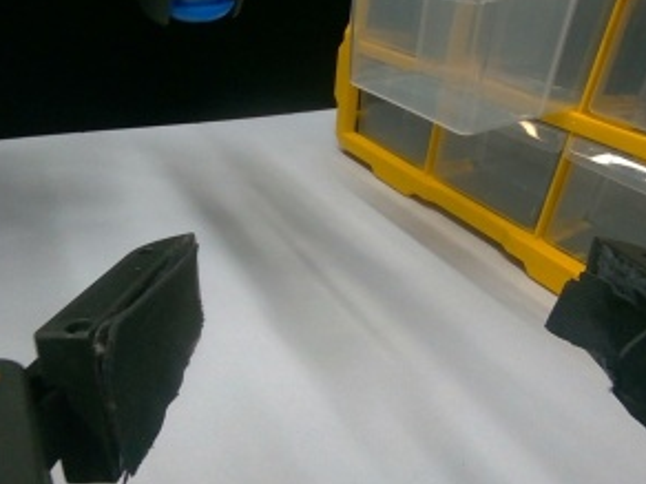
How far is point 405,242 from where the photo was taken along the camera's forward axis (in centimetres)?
38.4

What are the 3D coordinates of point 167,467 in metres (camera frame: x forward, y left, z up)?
(0.211, 0.067, -0.098)

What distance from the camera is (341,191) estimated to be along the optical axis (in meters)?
0.453

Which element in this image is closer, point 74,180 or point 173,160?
point 74,180

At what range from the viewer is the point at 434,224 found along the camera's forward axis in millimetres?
411

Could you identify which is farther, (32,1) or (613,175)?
(32,1)

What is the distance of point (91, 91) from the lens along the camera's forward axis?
0.812m

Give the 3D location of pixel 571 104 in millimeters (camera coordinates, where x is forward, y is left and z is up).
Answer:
(304, -161, 89)

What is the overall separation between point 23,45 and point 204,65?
274 millimetres

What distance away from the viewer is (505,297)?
331 mm

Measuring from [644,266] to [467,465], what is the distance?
17.1 cm

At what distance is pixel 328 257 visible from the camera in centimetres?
35.6

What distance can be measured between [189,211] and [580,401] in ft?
1.015

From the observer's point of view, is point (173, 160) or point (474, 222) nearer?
point (474, 222)

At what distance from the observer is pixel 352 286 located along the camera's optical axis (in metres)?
0.328

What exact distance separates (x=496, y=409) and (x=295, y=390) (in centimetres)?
10.5

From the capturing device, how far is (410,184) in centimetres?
44.3
